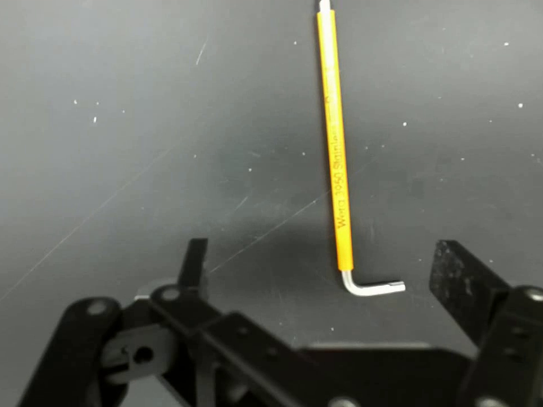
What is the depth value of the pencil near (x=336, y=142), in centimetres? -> 21.2cm.
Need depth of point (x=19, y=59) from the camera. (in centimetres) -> 20.5cm.
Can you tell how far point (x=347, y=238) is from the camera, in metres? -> 0.223m.
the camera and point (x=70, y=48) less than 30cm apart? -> Yes.
